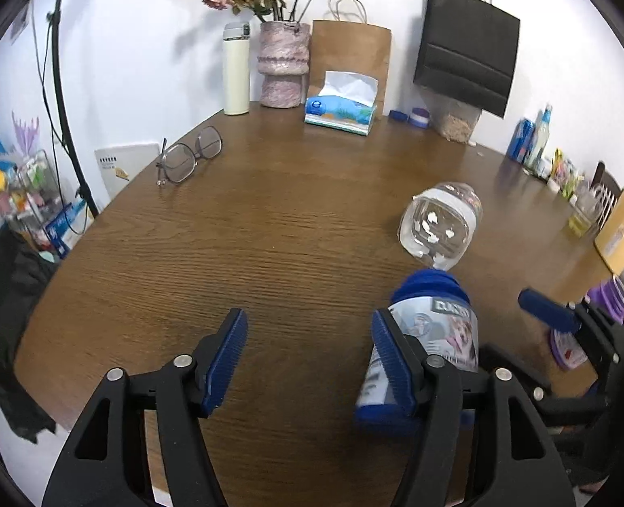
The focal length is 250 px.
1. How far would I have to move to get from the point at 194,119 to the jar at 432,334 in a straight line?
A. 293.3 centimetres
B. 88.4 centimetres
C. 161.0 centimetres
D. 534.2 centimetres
B
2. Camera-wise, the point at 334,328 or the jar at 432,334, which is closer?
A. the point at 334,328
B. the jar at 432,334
B
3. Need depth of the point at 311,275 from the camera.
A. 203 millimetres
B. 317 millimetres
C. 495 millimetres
A
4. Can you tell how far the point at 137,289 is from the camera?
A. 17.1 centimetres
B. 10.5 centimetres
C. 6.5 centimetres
A
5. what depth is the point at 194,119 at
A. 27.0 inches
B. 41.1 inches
A
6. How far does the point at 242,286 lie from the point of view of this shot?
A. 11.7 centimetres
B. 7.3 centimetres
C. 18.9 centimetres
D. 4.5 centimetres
C
